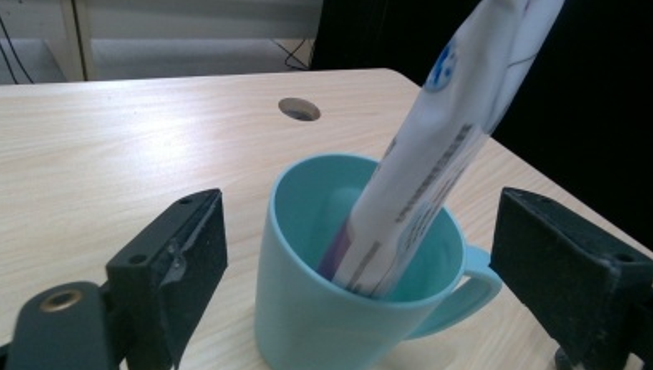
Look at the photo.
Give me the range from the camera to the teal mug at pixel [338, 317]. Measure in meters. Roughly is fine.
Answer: 0.13 m
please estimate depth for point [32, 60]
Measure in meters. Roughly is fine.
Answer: 1.38 m
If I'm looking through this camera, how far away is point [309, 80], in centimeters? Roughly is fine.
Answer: 48 cm
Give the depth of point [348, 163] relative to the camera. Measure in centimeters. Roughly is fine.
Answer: 19 cm
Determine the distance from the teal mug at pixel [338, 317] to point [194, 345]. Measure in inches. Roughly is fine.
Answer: 4 in
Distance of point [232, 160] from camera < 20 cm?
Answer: No
